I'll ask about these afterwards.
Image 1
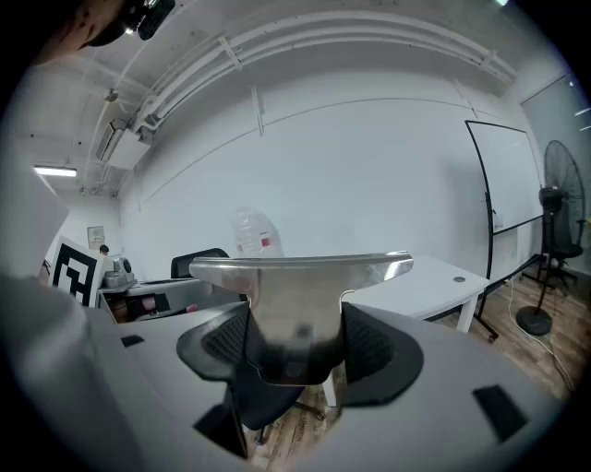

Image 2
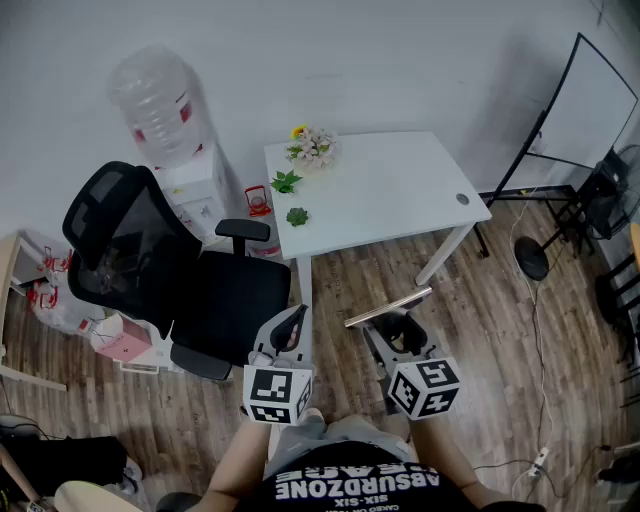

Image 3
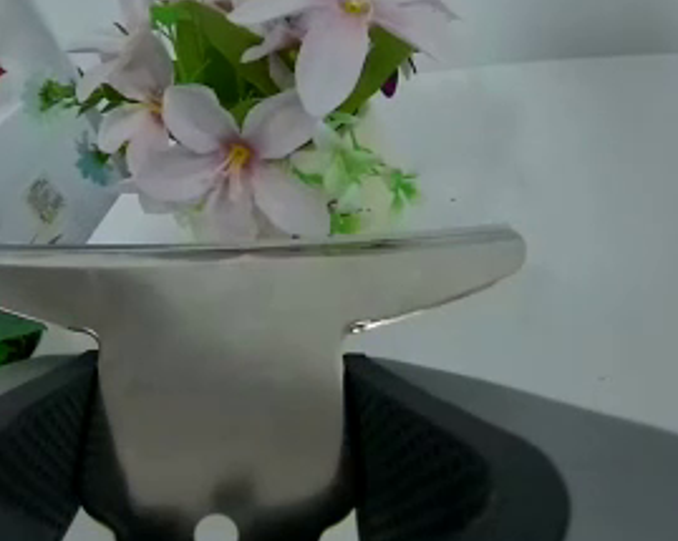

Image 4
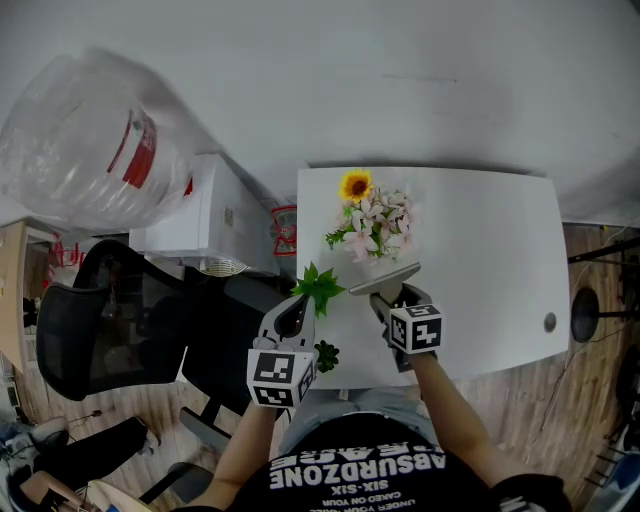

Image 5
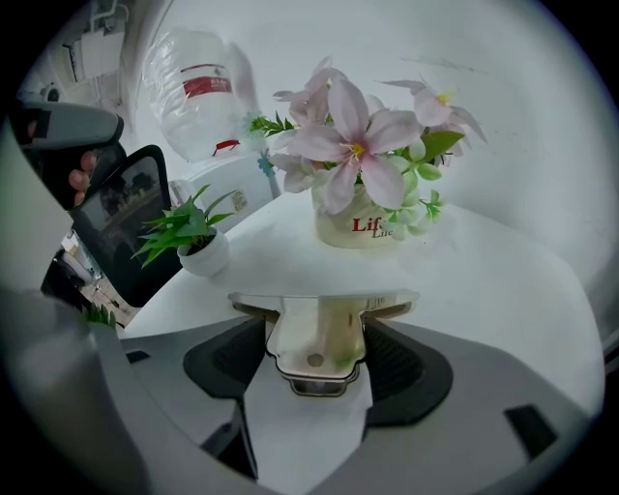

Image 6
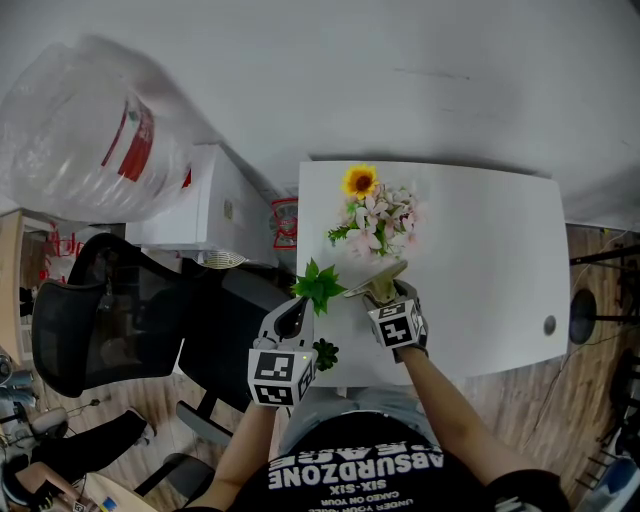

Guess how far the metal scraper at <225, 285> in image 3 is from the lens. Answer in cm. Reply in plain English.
The depth is 8.8 cm.
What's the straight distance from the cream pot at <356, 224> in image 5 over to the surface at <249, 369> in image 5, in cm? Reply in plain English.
Just about 15.3 cm.
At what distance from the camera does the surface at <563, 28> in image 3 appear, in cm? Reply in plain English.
Approximately 35.1 cm.
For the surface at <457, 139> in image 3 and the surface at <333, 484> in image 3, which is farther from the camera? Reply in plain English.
The surface at <457, 139> in image 3 is deeper.
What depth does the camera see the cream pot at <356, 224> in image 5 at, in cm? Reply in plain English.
The depth is 15.2 cm.
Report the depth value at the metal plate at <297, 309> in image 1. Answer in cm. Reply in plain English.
It's roughly 8.0 cm from the lens.
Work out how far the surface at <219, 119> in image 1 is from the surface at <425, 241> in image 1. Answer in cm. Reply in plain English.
roughly 243.0 cm
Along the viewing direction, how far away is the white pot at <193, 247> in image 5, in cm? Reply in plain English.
13.6 cm from the camera.
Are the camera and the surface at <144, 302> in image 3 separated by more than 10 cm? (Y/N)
N
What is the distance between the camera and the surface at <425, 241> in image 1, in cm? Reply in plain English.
Roughly 88.9 cm from the viewpoint.
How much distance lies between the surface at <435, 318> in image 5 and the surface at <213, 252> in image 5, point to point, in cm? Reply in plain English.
Roughly 23.4 cm.
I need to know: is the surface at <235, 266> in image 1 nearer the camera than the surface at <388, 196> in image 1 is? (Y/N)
Y
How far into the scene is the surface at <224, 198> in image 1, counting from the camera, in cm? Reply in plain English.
I'd estimate 126.7 cm.
